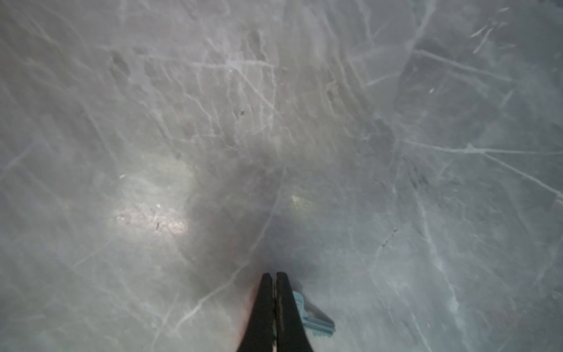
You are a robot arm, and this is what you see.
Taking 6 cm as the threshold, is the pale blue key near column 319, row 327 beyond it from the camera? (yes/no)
yes
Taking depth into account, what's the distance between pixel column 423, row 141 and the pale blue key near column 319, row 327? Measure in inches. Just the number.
4.5
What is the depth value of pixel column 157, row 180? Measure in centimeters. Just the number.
8.4
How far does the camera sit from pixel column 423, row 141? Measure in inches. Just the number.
4.1
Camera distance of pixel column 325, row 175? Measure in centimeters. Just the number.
9.8
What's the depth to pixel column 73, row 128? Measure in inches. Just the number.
2.9
